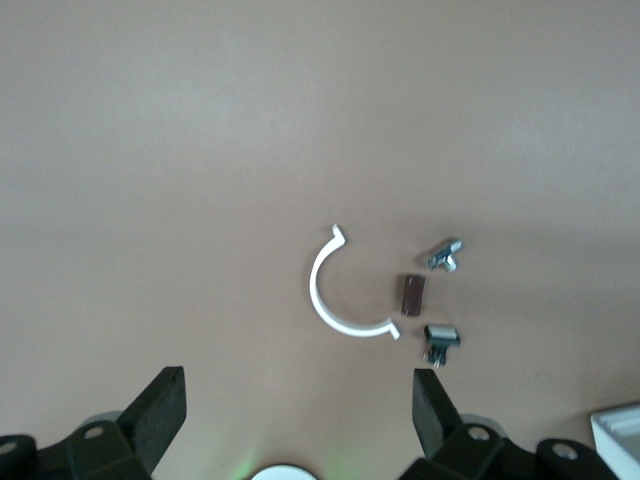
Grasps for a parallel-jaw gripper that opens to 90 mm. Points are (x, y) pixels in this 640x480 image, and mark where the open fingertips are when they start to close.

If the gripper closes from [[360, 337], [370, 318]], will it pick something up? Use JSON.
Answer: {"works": false, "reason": "off_balance"}

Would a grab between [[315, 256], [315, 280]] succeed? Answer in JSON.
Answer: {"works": false, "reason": "too_narrow"}

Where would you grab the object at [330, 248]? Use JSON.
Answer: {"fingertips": [[312, 310], [330, 301]]}

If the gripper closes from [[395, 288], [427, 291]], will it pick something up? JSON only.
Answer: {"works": true}

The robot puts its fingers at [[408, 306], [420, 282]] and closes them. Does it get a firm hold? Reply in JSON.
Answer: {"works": false, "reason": "too_narrow"}

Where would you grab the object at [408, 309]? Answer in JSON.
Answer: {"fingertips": [[396, 291], [426, 294]]}

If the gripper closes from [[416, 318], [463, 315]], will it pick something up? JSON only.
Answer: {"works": false, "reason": "misses"}

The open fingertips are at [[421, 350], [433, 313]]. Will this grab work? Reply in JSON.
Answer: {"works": true}

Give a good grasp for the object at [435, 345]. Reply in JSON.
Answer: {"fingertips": [[418, 341], [464, 337]]}

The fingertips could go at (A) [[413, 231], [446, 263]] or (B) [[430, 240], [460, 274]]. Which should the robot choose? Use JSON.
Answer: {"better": "B", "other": "finger_hits_object"}

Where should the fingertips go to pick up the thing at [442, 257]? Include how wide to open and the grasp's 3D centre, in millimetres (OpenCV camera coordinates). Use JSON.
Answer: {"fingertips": [[435, 243], [455, 272]], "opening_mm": 57, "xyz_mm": [186, 20, 590]}

